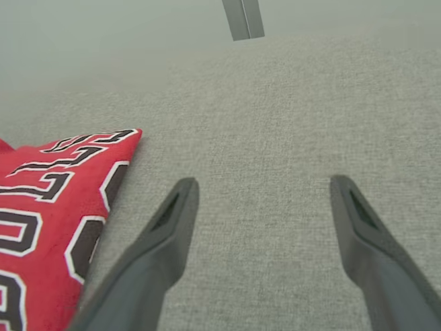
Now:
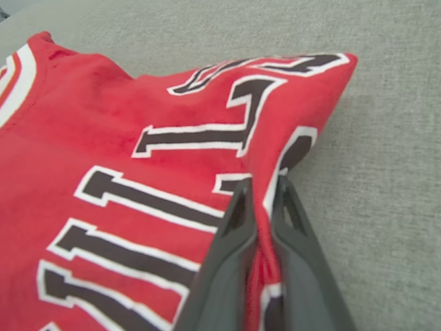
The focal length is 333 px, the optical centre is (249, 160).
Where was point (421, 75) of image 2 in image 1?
[263, 122]
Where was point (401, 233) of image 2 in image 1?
[242, 199]
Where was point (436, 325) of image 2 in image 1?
[254, 236]
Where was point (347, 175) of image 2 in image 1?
[218, 176]
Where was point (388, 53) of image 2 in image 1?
[248, 112]
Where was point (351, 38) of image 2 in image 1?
[229, 104]
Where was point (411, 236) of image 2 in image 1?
[247, 200]
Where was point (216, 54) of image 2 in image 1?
[145, 118]
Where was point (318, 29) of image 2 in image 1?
[211, 100]
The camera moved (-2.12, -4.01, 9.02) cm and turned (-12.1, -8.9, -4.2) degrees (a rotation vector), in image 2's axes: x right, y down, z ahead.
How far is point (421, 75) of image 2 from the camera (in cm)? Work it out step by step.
In image 1: (263, 122)
Lens distortion: small
Without the rotation = (263, 122) rotated by (12.1, 8.9, 4.2) degrees = (323, 49)
Disparity in x = 323 − 421 = -98 px
Pixels from centre = 323 − 249 = 74 px
Depth = (focal length × move right − pixels from centre × move ahead) ÷ disparity = (333 × (-2.12) − 74 × 9.02) ÷ (-98) = (-705.96 − 667.48) ÷ (-98) = -1373.44 ÷ (-98) = 14.0 cm
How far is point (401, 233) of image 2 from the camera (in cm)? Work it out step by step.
In image 1: (242, 199)
Lens distortion: small
Without the rotation = (242, 199) rotated by (12.1, 8.9, 4.2) degrees = (294, 130)
Disparity in x = 294 − 401 = -107 px
Pixels from centre = 294 − 249 = 45 px
Depth = (focal length × move right − pixels from centre × move ahead) ÷ disparity = (333 × (-2.12) − 45 × 9.02) ÷ (-107) = (-705.96 − 405.9) ÷ (-107) = -1111.86 ÷ (-107) = 10.4 cm
